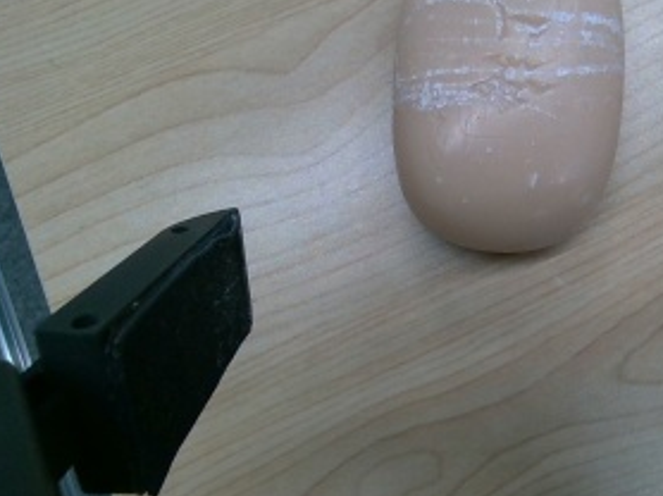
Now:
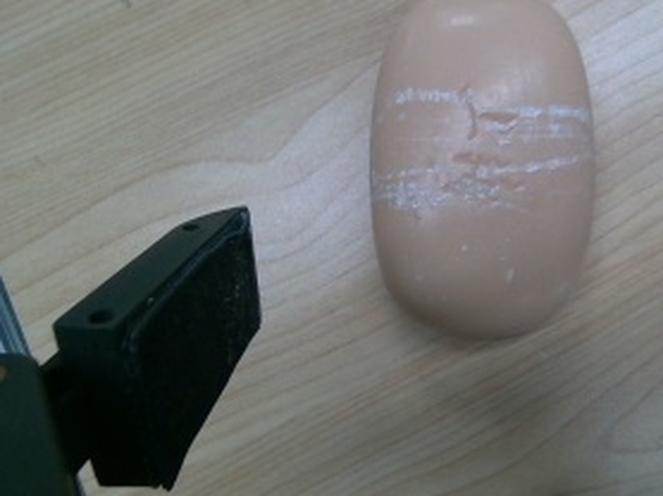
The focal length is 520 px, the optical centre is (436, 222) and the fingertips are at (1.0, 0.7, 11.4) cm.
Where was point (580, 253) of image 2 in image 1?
[605, 168]
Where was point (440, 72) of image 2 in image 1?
out of view
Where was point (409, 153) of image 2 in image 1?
[436, 53]
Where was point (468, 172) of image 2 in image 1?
[496, 74]
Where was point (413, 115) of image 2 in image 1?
[443, 15]
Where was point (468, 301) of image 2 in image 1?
[489, 206]
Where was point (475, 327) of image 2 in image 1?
[493, 241]
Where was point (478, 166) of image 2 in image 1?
[507, 68]
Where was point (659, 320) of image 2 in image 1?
out of view
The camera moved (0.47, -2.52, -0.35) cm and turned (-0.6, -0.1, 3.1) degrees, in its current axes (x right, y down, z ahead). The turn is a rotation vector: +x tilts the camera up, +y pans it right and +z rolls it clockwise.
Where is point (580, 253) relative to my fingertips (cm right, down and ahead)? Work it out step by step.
In image 1: (605, 168)
Lens distortion: small
With the camera's turn undone = (605, 168) rotated by (0.6, 0.1, -3.1) degrees = (603, 153)
Disparity in y = 153 - 253 = -100 px
Pixels from centre = 153 - 222 = -69 px
Depth = (focal length × move down - pixels from centre × move ahead) / disparity = (520 × (-2.52) - (-69) × (-0.35)) / (-100) = (-1310.4 - 24.15) / (-100) = -1334.55 / (-100) = 13.3 cm
Right of the camera = (x - centre x) × depth / focal length = (580 - 436) × 13.3 / 520 = 3.7 cm
Down from the camera = (y - centre y) × depth / focal length = (253 - 222) × 13.3 / 520 = 0.8 cm
From the fingertips = (right, down, depth) - fingertips = (3.7, 0.8, 13.3) - (1.0, 0.7, 11.4) = (2.7, 0.1, 1.9) cm
Between the fingers? no
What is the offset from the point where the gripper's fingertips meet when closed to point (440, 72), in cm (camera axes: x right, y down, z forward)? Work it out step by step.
In image 1: out of view, so can't triangulate
Depth by eye ≈ 12.9 cm
Right of the camera = (x - centre x) × depth / focal length = (440 - 436) × 12.9 / 520 = 0.1 cm
Down from the camera = (y - centre y) × depth / focal length = (72 - 222) × 12.9 / 520 = -3.7 cm
From the fingertips = (right, down, depth) - fingertips = (0.1, -3.7, 12.9) - (1.0, 0.7, 11.4) = (-0.9, -4.4, 1.5) cm
Between the fingers? no
